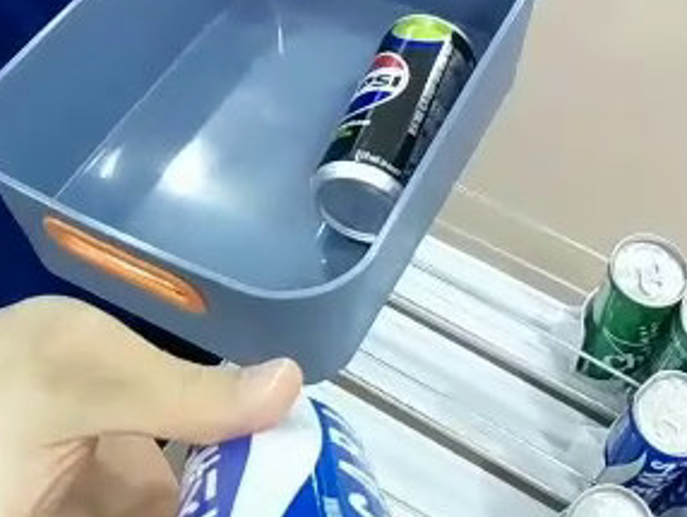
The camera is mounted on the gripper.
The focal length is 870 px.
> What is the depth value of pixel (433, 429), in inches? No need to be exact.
around 24 in
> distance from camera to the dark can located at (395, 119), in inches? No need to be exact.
around 16 in
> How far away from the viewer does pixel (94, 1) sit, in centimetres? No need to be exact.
around 41 cm
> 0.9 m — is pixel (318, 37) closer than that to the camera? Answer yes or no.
yes
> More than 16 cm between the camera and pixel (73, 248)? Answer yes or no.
yes
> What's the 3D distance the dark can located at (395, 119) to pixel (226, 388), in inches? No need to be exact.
around 9 in
